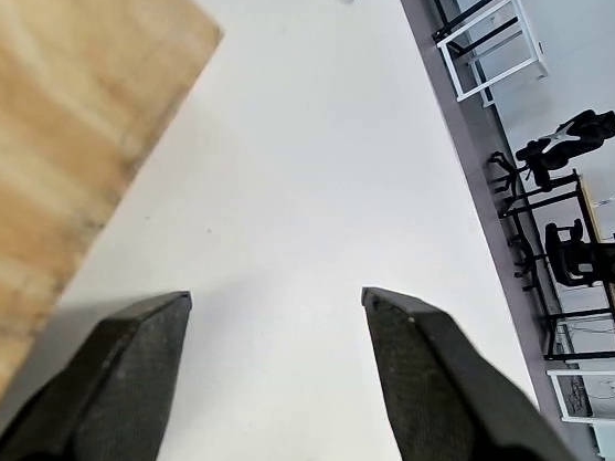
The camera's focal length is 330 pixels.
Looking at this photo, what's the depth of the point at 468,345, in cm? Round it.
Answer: 7 cm
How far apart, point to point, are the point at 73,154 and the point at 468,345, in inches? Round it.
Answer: 3 in
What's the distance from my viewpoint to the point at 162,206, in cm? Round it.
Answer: 10 cm
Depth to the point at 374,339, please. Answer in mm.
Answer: 94 mm
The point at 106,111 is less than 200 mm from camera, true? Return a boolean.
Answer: true
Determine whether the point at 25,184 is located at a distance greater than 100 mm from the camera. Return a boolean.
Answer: false
